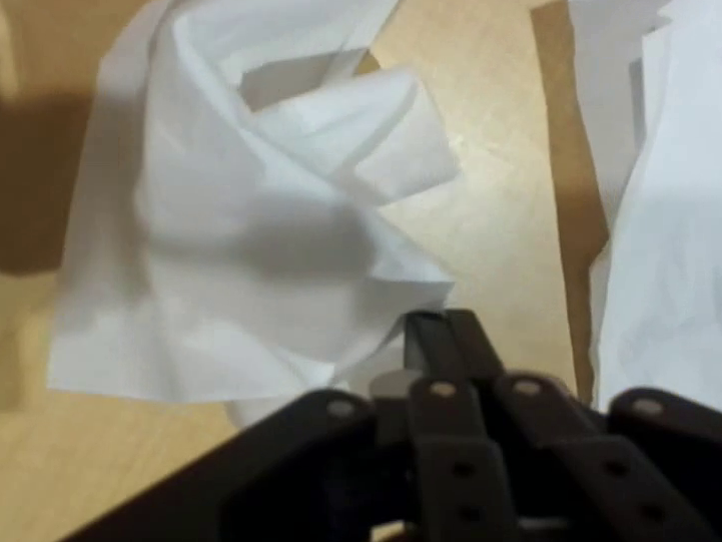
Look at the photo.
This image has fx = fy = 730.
Input: Estimate how far from the lens pixel [520, 203] is. A rough figure will do. Write numbers in words.
Output: Twenty-eight centimetres
Input: Give me the direct distance from pixel [596, 265] to pixel [234, 481]. A rough figure will do. Write numbers in words.
Output: Twenty-three centimetres
Input: Pixel [506, 51] to pixel [520, 203], how far? A rough figure will do. Write numbers in words.
Output: Six centimetres
Input: does the camera sit more than 24 centimetres from pixel [234, 481]
Reply YES or NO.
Output: NO
Input: Need depth of pixel [578, 365] from the camera. A rough figure will do. Write numbers in words.
Output: Thirty-one centimetres
Input: Relative to pixel [319, 402], how far back does pixel [658, 96] sit? A rough figure will do. Write numbers in words.
Output: Fourteen centimetres
Input: does pixel [596, 265] exceed 13 centimetres in distance from the camera
Reply YES or NO.
Output: YES
Input: depth of pixel [506, 51]
A rough figure will do. Write numbers in words.
Output: Twenty-six centimetres
